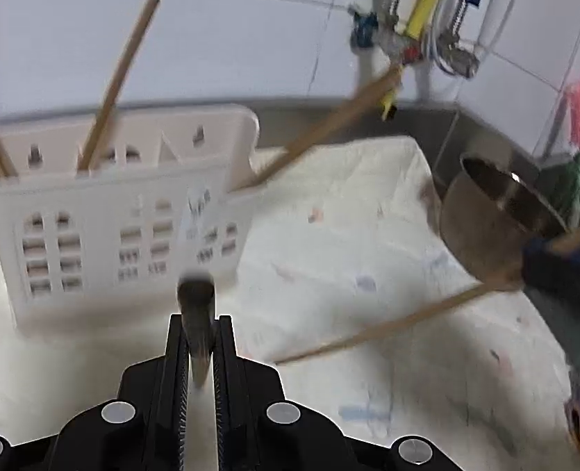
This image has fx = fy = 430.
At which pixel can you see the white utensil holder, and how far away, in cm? (121, 230), 24.7 cm
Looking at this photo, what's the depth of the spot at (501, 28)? 53.8 cm or so.
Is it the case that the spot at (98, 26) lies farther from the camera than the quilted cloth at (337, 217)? No
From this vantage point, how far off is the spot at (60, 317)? About 27.0 cm.
